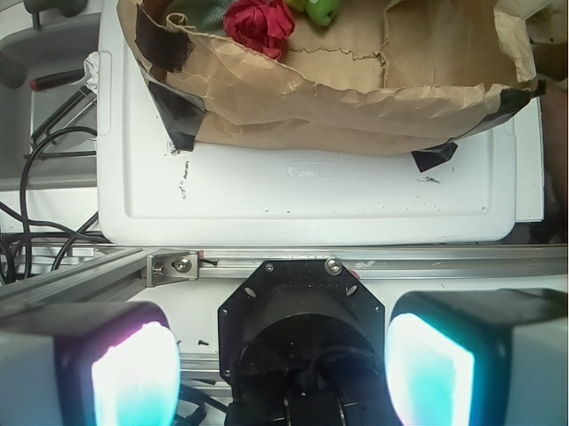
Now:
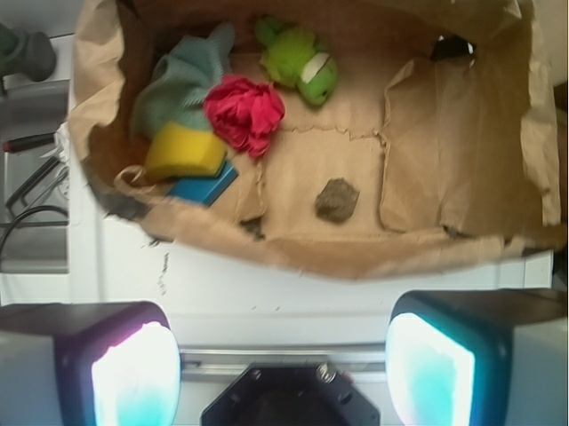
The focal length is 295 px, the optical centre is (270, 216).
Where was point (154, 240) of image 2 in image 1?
[175, 149]
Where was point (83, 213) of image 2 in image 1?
[112, 123]
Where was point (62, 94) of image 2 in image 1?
[94, 25]
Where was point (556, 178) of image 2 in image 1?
[527, 54]
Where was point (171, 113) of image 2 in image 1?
hidden
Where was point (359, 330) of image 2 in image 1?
[363, 231]
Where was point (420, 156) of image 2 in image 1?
[417, 74]
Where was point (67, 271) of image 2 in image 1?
[95, 182]
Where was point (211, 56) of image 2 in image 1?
out of view
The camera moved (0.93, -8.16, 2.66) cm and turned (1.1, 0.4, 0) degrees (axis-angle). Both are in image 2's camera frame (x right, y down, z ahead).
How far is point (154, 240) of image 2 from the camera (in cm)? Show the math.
In image 1: (175, 149)
Lens distortion: small
Corrected for the turn = (175, 149) rotated by (-1.1, -0.4, 0) degrees = (173, 155)
Disparity in y = 155 - 240 = -85 px
Pixels from centre = 155 - 216 = -61 px
Depth = (focal length × move down - pixels from centre × move ahead) / disparity = (295 × (-8.16) - (-61) × 2.66) / (-85) = (-2407.2 - (-162.26)) / (-85) = -2244.94 / (-85) = 26.4 cm
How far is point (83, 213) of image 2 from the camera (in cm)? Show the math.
In image 1: (112, 123)
Lens distortion: too large to triangulate
Depth ≈ 25.8 cm
